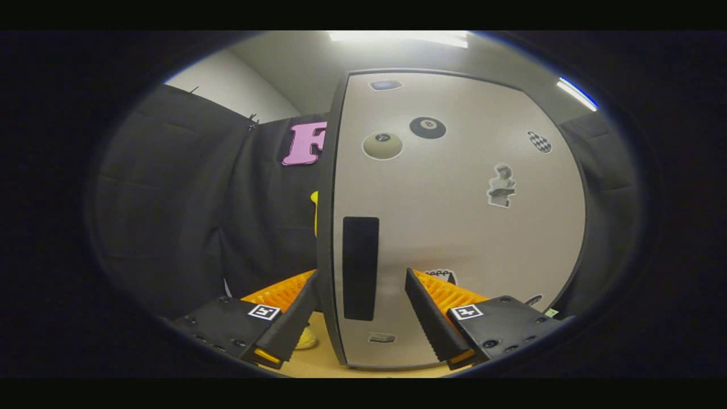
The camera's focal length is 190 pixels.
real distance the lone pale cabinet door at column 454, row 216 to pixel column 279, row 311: 16 centimetres.
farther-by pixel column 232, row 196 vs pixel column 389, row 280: 50 centimetres.
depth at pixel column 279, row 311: 8 centimetres.
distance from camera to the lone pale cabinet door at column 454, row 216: 16 centimetres.
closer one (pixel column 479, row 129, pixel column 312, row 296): Pixel column 312, row 296.
